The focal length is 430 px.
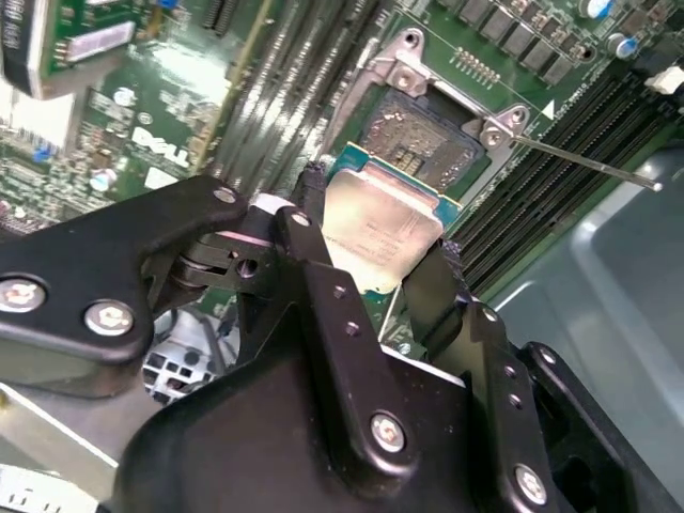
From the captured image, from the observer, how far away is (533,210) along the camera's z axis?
0.202 m

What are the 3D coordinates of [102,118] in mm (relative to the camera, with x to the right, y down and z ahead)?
(-108, -62, 190)

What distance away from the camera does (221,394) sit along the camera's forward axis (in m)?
0.062

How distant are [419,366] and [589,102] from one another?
0.473 ft

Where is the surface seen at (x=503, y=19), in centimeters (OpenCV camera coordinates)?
(6.0, -8.6, 15.5)

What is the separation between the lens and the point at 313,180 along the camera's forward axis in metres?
0.135

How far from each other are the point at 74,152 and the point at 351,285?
17.9 cm

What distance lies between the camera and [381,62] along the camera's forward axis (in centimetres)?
16.8

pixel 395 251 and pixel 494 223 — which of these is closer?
pixel 395 251

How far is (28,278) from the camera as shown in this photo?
59 millimetres

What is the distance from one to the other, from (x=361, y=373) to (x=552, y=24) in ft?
0.517

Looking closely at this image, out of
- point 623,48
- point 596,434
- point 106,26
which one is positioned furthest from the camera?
point 623,48

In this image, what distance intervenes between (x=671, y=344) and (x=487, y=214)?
0.294 ft

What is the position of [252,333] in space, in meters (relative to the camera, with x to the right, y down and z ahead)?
(-0.021, 0.019, 0.100)

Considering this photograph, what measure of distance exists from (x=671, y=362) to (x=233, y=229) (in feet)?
0.503

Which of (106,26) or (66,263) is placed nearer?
(66,263)

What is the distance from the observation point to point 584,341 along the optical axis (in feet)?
0.587

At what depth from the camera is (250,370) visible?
6.9cm

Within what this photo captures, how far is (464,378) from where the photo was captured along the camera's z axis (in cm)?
9.7

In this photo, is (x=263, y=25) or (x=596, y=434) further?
(x=263, y=25)

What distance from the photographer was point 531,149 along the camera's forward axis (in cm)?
18.9

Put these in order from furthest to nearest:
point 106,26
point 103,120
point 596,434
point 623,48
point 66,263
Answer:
point 103,120 > point 623,48 > point 106,26 > point 596,434 > point 66,263
